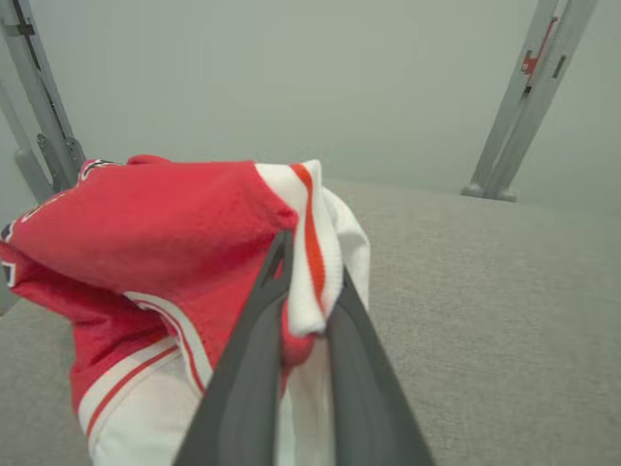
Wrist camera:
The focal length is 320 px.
Question: Estimate the distance between the camera and pixel (127, 115). Measure in inches.
Answer: 28.1

Question: Estimate the distance between the camera and pixel (420, 21). Measure in inches.
Answer: 20.6

Question: Estimate the distance between the camera and pixel (417, 62). Measure in inches.
Answer: 22.1

Question: Estimate the distance between the camera and pixel (153, 26). Measure in inches.
Answer: 23.0

Question: Estimate the distance between the camera and pixel (277, 98). Measure in inches.
Answer: 25.0

